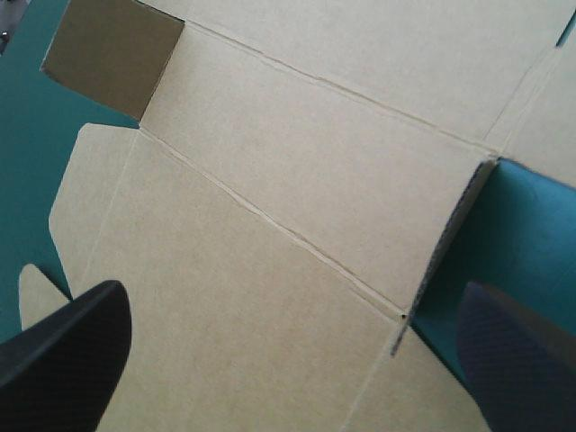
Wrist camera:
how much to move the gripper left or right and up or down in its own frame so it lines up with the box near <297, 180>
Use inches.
0.2 in to the right, 0.9 in down.
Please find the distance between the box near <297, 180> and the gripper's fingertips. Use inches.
Approximately 7.0 in.
